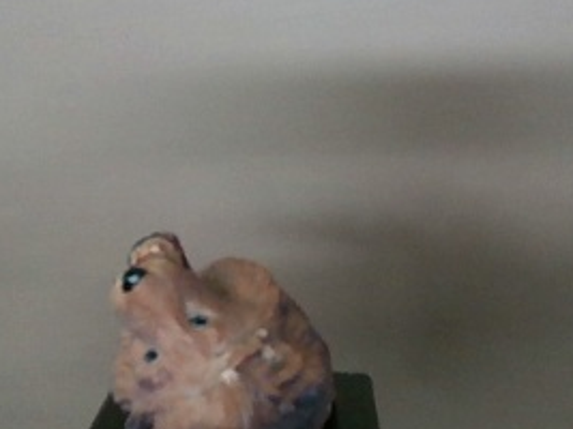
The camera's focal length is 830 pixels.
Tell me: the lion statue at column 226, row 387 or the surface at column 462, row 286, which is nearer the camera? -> the lion statue at column 226, row 387
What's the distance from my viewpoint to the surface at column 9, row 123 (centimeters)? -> 30.0 centimeters
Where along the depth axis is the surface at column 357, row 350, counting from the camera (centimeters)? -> 30.6 centimeters
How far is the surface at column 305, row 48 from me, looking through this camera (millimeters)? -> 277 millimeters
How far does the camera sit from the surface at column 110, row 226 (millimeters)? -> 306 millimeters
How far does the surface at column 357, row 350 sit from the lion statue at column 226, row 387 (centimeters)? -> 18.9 centimeters
